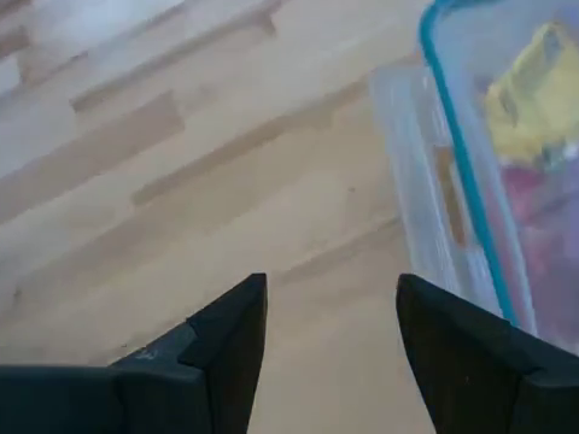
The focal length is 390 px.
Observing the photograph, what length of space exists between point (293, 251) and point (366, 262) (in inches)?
1.93

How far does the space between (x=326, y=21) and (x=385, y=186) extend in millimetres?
159

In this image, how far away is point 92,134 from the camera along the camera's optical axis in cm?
32.7

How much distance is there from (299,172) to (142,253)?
5.08 inches

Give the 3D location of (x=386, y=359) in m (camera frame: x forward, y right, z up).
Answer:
(0.236, 0.059, -0.087)

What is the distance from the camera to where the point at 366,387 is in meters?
0.23

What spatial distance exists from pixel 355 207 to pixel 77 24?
32.6 cm

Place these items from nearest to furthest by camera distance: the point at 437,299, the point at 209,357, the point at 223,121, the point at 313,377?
1. the point at 209,357
2. the point at 437,299
3. the point at 313,377
4. the point at 223,121

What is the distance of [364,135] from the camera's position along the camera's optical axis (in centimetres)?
28.9

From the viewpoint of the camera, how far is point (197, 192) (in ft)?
0.96

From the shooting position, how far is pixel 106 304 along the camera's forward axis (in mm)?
275

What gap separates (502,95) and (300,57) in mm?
156

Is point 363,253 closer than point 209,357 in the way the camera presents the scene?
No

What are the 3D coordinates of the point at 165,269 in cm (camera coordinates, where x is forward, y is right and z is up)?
(27.7, -8.8, -3.7)

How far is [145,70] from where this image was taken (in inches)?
13.45

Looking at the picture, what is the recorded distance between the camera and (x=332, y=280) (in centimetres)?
25.7

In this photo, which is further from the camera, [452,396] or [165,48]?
[165,48]

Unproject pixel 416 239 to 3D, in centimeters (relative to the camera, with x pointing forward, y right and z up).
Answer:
(25.8, 8.4, -1.5)

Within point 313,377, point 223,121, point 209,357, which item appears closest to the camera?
point 209,357

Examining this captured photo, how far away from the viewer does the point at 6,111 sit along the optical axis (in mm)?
350

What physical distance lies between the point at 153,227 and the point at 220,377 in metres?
0.24

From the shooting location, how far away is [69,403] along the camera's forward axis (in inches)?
1.48
